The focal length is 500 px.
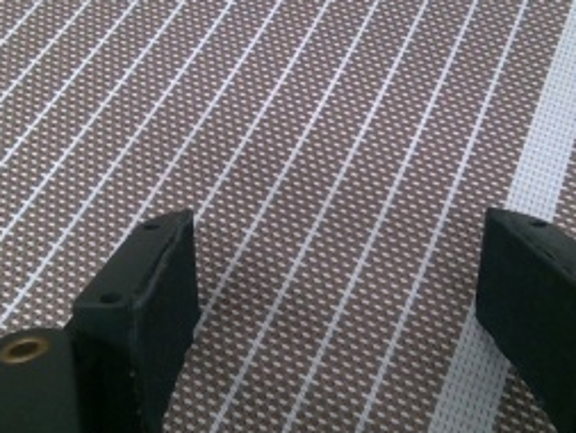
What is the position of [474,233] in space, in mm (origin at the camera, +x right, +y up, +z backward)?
(47, -4, -123)

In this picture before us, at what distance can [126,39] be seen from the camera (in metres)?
0.148

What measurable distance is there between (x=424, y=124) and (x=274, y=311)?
65 mm

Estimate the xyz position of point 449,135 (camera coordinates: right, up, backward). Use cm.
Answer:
(4.4, 2.2, -13.4)

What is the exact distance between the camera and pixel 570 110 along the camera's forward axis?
5.36 inches

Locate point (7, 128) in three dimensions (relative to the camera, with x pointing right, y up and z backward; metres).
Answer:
(-0.077, 0.024, -0.136)

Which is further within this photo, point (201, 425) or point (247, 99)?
point (247, 99)

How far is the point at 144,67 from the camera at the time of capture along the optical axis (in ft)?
0.472

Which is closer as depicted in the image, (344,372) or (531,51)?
(344,372)

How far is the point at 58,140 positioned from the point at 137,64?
3.1 centimetres

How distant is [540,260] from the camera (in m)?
0.076

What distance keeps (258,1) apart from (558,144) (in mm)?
97

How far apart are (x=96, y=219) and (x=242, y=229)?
37 mm

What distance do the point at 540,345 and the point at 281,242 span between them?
0.209 ft

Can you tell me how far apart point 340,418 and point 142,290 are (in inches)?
2.36

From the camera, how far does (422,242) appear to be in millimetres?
122

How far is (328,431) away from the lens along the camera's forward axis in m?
0.107

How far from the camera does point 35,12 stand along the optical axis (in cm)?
15.2

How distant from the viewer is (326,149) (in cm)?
13.3

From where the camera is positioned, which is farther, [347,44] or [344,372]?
[347,44]

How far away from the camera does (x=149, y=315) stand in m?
0.069
